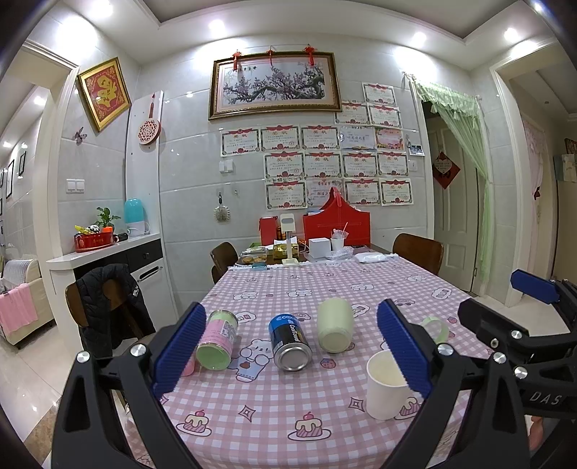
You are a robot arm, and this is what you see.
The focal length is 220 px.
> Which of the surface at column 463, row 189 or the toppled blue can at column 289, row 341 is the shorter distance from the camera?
The toppled blue can at column 289, row 341
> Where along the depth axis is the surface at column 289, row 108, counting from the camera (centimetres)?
Roughly 135.8 centimetres
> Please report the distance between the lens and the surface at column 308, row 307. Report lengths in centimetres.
Roughly 58.9 centimetres
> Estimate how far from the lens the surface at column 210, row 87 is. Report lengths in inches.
Roughly 51.6 inches
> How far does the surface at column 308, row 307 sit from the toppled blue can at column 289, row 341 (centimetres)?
Roughly 26.1 centimetres
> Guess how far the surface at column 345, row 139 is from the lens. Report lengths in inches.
Roughly 55.8 inches
